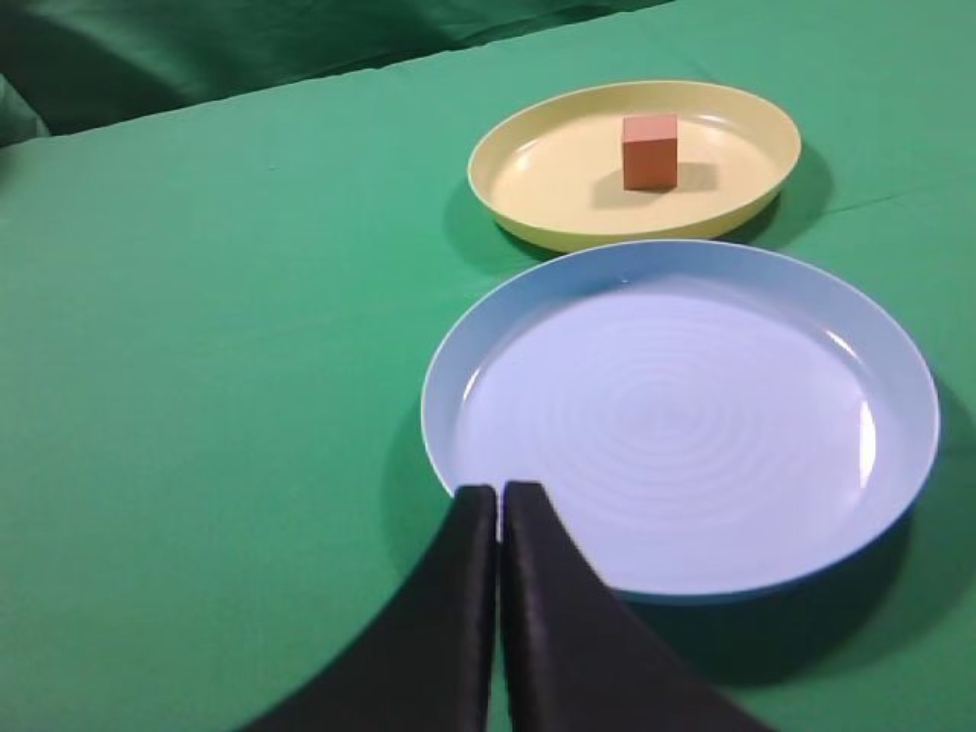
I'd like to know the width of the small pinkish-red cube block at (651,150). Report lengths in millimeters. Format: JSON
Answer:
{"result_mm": 31}
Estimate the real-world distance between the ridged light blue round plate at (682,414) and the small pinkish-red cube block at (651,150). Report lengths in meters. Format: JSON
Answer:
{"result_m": 0.198}
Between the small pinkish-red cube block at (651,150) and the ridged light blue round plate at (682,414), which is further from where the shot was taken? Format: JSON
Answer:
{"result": "small pinkish-red cube block"}
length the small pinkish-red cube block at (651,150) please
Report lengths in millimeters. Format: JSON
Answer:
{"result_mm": 47}
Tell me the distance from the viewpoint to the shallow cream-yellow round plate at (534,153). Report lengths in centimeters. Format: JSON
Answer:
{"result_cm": 51.5}
